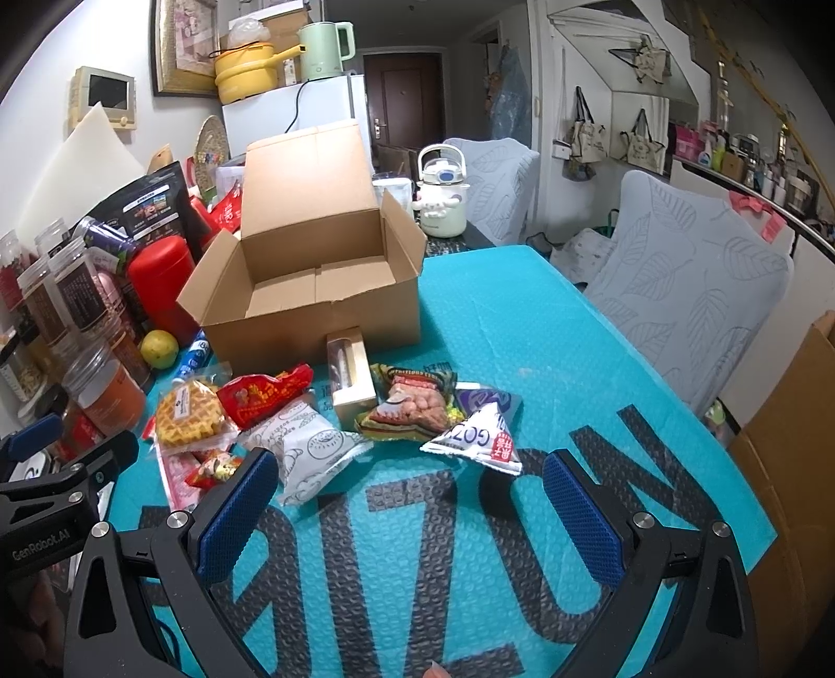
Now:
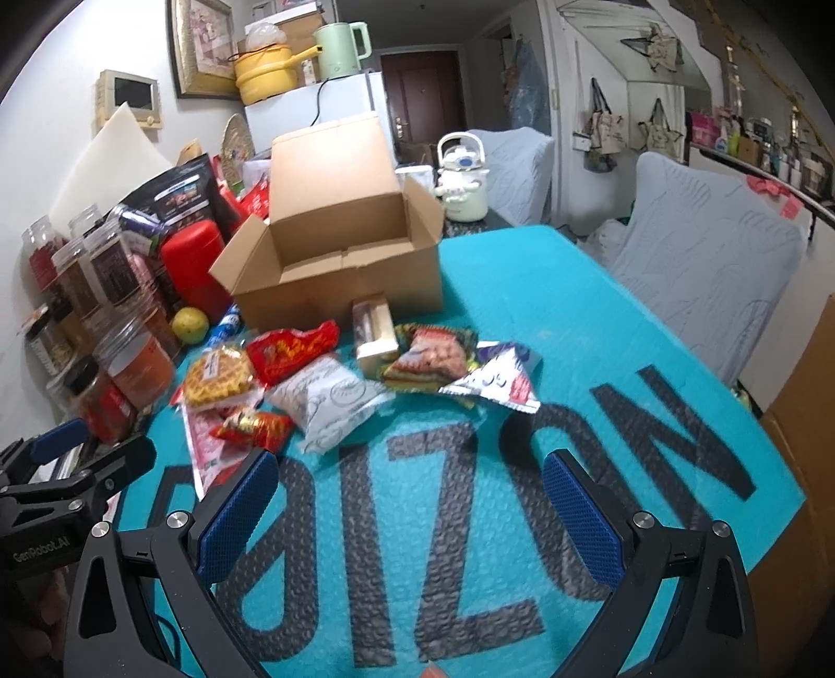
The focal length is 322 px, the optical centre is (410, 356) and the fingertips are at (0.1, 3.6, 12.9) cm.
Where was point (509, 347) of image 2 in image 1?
[491, 398]
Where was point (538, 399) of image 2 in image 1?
[518, 445]
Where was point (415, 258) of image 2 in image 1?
[393, 290]
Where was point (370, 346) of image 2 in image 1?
[346, 392]
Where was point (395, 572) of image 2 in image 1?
[382, 622]
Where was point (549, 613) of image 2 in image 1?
[528, 655]
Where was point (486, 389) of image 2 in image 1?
[468, 447]
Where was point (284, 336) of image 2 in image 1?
[256, 381]
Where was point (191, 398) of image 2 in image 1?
[163, 438]
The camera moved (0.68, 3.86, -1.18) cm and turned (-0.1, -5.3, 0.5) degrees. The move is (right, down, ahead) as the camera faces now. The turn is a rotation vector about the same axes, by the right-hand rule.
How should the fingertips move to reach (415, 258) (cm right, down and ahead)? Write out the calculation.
Match in image 1: (393, 290)
Lens distortion: too large to triangulate
Estimated depth: about 32.8 cm
Right of the camera: about 0.5 cm
Down from the camera: about -10.3 cm
From the fingertips = (right, down, depth) - fingertips = (0.5, -10.3, 32.8) - (0.1, 3.6, 12.9) = (0.4, -13.9, 19.9) cm
Between the fingers? no
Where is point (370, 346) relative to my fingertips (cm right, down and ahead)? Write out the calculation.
Match in image 1: (346, 392)
Lens distortion: small
With the camera's turn undone = (346, 392) rotated by (0.1, 5.3, -0.5) degrees = (377, 391)
Parallax in y = 391 - 346 = 45 px
Pixels from centre = 391 - 356 = 35 px
Depth = (focal length * move down - pixels from centre * move ahead) / parallax = (322 * 3.86 - 35 * (-1.18)) / 45 = (1242.92 - (-41.3)) / 45 = 1284.22 / 45 = 28.5 cm
Right of the camera = (x - centre x) * depth / focal length = (370 - 410) * 28.5 / 322 = -3.5 cm
Down from the camera = (y - centre y) * depth / focal length = (346 - 356) * 28.5 / 322 = -0.9 cm
From the fingertips = (right, down, depth) - fingertips = (-3.5, -0.9, 28.5) - (0.1, 3.6, 12.9) = (-3.6, -4.5, 15.6) cm
Between the fingers? no
